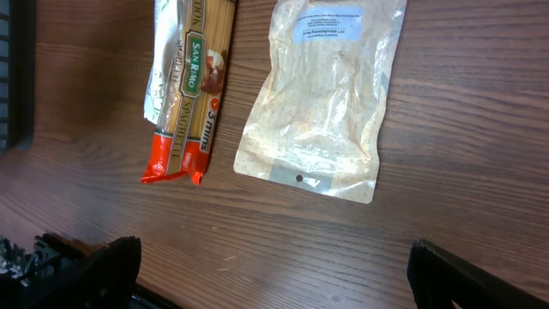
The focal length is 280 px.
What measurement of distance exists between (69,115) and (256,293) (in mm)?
456

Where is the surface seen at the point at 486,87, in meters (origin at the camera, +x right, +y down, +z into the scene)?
(0.204, -0.063, 0.262)

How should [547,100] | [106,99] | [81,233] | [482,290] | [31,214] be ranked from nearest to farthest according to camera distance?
[482,290] < [547,100] < [106,99] < [81,233] < [31,214]

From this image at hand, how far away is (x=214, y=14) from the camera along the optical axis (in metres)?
0.334

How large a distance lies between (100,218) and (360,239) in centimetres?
43.6

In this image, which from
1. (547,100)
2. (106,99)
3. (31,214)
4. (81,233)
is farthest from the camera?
(31,214)

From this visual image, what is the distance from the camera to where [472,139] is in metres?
0.268

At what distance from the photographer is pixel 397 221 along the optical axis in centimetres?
29.7

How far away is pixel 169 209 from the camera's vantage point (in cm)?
42.1

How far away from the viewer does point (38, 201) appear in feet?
1.828

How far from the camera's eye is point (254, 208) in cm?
36.4

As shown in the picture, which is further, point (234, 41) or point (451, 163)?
point (234, 41)

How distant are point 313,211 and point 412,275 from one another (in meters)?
0.243

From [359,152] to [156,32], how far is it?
293 mm

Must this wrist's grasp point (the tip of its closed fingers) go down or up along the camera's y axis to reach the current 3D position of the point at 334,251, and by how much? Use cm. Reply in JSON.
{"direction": "down", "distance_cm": 8.0}

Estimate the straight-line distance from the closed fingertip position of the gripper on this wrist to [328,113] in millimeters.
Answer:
225

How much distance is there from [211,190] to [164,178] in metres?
0.068

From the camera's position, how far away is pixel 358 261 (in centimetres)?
31.5

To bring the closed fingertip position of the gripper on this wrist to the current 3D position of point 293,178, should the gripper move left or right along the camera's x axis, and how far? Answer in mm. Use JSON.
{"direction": "right", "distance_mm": 25}

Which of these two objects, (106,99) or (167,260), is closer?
(167,260)

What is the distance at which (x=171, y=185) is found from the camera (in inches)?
16.41

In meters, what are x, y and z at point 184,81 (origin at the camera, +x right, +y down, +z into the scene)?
(-0.104, -0.084, 0.328)

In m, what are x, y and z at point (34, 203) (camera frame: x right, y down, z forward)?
(-0.485, 0.104, 0.563)

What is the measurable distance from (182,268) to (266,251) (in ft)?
0.480

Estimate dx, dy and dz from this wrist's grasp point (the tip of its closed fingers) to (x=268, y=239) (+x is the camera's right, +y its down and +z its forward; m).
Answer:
(-0.005, 0.077, 0.263)

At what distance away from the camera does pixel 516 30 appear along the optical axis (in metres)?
0.252
